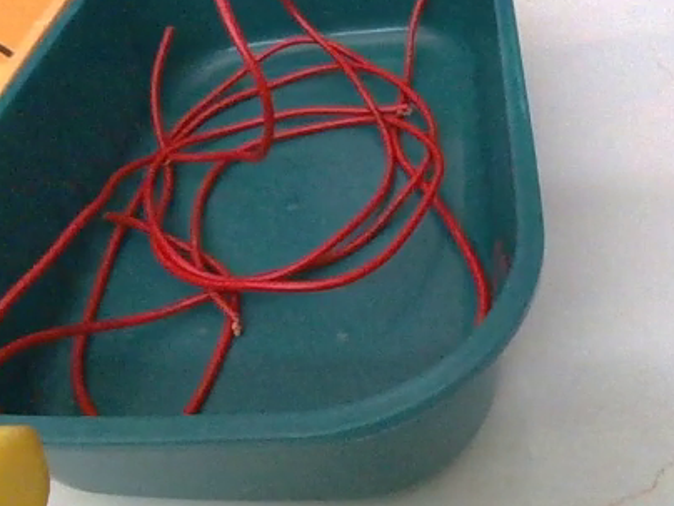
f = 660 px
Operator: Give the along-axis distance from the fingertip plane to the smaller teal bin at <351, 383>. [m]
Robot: 0.082 m ahead.
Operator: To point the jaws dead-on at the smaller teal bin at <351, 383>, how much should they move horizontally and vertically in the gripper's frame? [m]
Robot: You'd move 0.005 m to the left and 0.054 m down.
